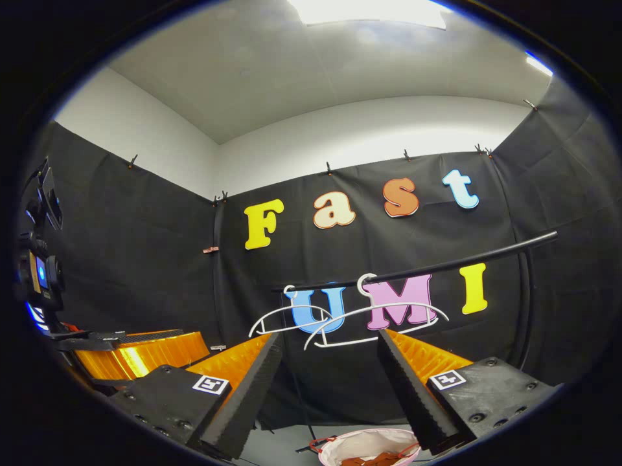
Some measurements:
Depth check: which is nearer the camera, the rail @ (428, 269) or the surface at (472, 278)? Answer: rail @ (428, 269)
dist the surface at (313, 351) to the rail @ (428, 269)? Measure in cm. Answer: 85.6
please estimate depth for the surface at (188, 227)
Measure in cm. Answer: 114.4
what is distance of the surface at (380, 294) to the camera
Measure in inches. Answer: 36.3
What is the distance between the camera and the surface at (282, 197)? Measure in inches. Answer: 50.4
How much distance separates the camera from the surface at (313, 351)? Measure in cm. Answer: 90.8
